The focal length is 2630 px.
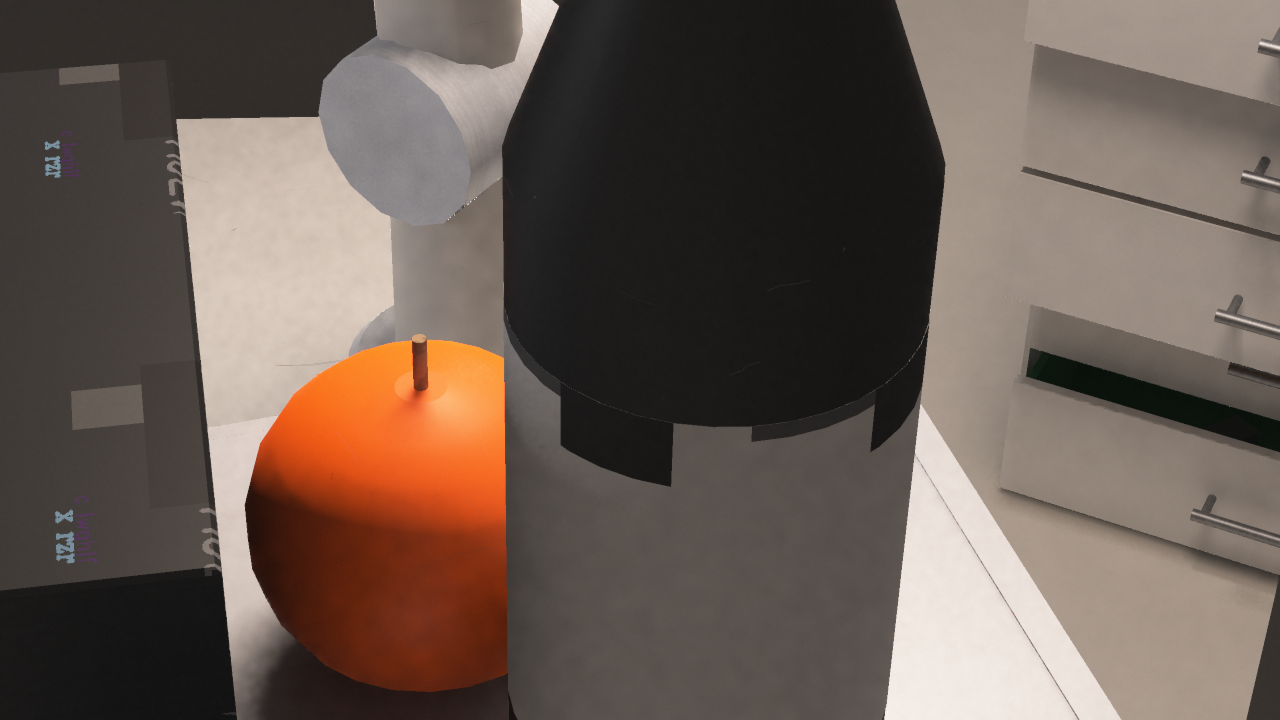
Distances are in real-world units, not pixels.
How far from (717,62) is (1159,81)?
1.79 metres

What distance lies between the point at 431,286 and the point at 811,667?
0.60 m

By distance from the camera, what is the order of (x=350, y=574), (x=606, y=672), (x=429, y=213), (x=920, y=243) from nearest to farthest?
(x=920, y=243) < (x=606, y=672) < (x=350, y=574) < (x=429, y=213)

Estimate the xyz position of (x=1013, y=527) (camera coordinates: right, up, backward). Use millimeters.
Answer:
(345, -155, -2433)

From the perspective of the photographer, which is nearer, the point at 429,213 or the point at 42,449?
the point at 42,449

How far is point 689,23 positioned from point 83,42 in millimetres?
898

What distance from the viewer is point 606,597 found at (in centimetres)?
37.1

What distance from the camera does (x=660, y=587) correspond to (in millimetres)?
366

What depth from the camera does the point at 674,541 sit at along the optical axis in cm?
36.0

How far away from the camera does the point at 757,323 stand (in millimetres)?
337

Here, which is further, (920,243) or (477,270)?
(477,270)

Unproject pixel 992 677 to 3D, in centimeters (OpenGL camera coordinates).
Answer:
(6.3, -5.7, -47.4)

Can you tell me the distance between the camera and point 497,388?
1.467 feet

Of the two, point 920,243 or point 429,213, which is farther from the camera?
point 429,213

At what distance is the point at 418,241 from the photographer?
3.149ft

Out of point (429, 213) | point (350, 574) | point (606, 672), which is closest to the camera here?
point (606, 672)

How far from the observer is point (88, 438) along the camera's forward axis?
0.37 meters

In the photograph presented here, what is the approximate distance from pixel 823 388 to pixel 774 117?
1.58 inches

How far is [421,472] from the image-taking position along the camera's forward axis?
43.3 centimetres

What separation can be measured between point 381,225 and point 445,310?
0.18 metres

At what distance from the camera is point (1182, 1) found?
197.2cm

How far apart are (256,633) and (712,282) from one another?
0.18 m

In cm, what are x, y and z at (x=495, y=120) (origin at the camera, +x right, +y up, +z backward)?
(-5.0, 8.3, -91.5)
